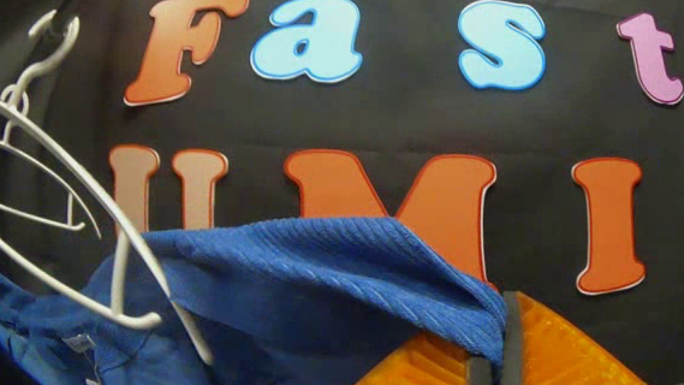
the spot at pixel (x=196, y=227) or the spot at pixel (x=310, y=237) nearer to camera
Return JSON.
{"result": "spot at pixel (x=310, y=237)"}
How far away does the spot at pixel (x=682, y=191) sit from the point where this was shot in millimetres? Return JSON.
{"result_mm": 502}
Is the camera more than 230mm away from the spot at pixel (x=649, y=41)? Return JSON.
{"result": true}
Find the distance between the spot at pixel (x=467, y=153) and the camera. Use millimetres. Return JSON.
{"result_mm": 568}
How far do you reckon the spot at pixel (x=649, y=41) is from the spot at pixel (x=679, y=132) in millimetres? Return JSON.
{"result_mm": 243}
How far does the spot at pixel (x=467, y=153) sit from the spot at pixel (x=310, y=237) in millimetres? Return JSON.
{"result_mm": 471}
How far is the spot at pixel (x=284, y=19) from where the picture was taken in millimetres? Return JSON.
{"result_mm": 669}
